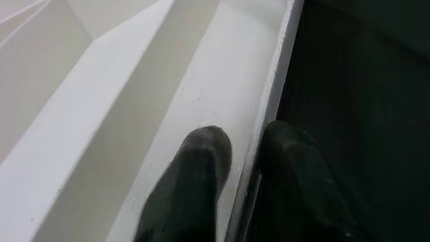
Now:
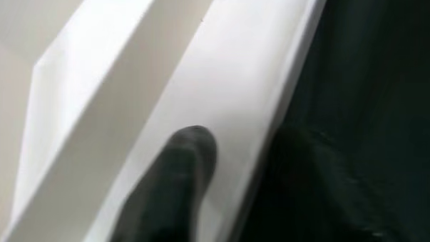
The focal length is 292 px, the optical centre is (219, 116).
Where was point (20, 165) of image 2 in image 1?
out of view
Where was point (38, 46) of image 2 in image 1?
out of view
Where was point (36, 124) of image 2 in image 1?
out of view
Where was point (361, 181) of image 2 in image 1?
on the gripper
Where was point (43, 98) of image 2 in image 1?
out of view
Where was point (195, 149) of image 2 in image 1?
on the gripper
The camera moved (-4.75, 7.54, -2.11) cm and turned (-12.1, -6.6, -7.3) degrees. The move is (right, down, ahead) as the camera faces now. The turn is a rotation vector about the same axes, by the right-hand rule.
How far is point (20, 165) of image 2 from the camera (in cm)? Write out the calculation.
In image 1: out of view, so can't triangulate
Estimated depth ≈ 16.4 cm
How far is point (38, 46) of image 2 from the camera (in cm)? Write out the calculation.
In image 1: out of view, so can't triangulate
Estimated depth ≈ 20.3 cm
